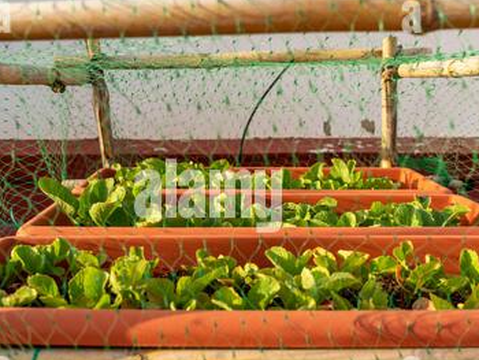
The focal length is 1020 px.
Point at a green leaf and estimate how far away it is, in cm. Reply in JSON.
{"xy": [59, 196], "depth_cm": 174.9}
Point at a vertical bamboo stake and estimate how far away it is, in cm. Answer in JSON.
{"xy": [389, 104], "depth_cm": 230.2}
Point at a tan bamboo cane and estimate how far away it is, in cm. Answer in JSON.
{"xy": [230, 59], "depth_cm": 215.4}
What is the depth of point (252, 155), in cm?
274.3
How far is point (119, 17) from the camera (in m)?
1.258
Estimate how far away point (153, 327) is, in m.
1.331
